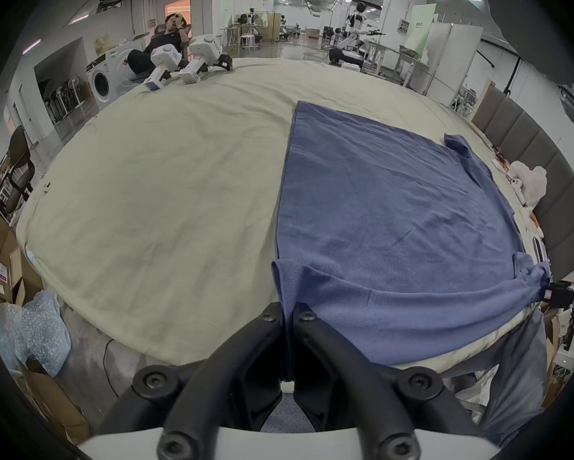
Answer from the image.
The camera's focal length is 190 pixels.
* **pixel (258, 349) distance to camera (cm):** 6.7
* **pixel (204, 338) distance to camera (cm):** 13.0
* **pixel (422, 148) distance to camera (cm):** 32.0
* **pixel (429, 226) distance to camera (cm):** 21.0
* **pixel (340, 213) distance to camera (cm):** 20.3
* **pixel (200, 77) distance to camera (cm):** 48.2
